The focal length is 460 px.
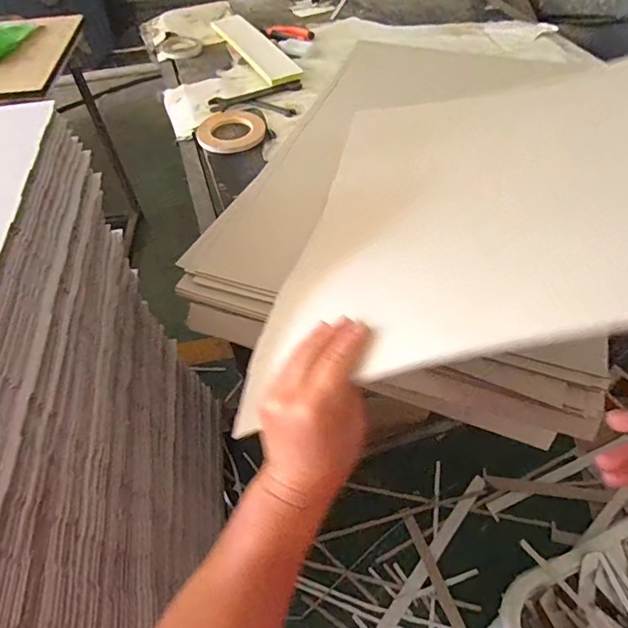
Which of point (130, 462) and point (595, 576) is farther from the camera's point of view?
point (595, 576)

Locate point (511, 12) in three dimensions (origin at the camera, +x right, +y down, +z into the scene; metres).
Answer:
(0.518, -0.792, 1.215)

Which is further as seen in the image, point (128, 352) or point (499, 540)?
point (499, 540)

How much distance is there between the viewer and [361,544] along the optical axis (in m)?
1.308

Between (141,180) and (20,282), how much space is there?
5.868 ft

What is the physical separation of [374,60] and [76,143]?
1.936ft

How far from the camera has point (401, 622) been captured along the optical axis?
1.169 metres

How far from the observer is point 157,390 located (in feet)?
3.095

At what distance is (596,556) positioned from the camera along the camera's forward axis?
0.881 m

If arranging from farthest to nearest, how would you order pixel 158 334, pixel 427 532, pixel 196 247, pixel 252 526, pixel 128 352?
1. pixel 427 532
2. pixel 158 334
3. pixel 128 352
4. pixel 196 247
5. pixel 252 526

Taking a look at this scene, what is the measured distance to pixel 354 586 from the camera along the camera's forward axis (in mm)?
1246

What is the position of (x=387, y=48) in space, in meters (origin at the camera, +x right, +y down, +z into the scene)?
(0.152, -0.550, 0.959)

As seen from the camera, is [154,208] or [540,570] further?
[154,208]

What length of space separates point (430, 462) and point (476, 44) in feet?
3.673

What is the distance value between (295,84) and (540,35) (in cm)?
60.0

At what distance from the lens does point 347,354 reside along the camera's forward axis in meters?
0.317

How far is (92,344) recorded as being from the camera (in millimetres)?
630

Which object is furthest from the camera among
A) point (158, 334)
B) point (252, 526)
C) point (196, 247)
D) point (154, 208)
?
point (154, 208)

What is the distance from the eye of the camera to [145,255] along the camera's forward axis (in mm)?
2104

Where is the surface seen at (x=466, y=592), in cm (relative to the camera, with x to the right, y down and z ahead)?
(39.9, 73.0, 121.4)

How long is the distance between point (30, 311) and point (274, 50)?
0.796 meters

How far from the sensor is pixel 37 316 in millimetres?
495

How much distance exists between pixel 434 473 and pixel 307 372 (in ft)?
4.041
